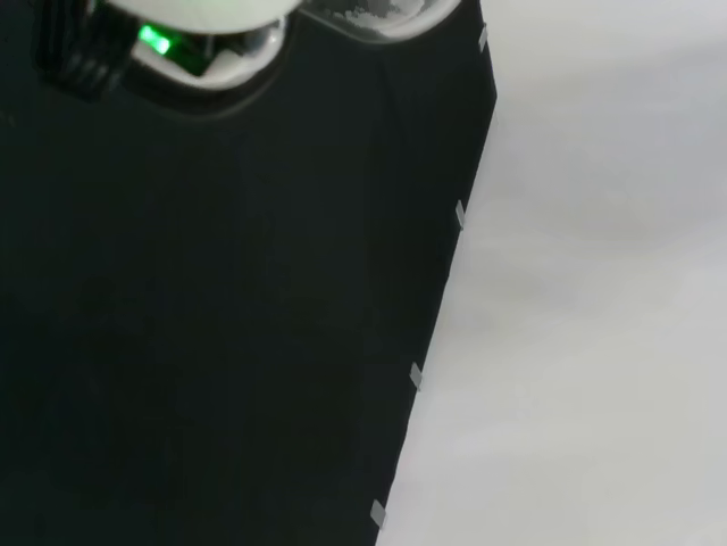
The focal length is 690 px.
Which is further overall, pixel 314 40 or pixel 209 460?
pixel 314 40

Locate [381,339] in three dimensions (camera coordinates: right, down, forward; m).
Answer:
(0.015, 0.069, 0.734)

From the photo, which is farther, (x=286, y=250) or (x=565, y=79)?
(x=565, y=79)

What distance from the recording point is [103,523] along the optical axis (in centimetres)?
38.9

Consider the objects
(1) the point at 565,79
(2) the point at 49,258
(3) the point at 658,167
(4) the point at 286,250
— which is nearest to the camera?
(2) the point at 49,258

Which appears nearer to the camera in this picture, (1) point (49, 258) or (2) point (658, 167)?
(1) point (49, 258)

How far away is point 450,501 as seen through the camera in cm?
75.1

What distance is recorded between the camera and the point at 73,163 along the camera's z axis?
13.88 inches

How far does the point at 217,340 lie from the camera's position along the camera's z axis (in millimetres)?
471

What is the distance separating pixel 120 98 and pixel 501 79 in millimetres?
787

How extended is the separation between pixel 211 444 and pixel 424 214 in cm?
43.7

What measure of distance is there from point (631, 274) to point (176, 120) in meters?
0.56

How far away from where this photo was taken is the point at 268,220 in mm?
520

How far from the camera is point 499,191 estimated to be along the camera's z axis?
0.96m

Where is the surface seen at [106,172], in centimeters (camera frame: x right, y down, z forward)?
(-13.9, -5.4, 37.3)

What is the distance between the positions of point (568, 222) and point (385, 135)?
0.30 meters

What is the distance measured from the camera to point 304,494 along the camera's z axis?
602mm

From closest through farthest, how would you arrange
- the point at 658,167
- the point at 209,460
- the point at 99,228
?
1. the point at 99,228
2. the point at 209,460
3. the point at 658,167

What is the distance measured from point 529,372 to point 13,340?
583 mm

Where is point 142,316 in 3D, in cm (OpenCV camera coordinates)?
(-13.0, 2.5, 40.5)

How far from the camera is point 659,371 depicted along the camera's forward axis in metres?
0.72

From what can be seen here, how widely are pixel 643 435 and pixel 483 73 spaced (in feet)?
1.85

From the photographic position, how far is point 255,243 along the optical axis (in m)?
0.51
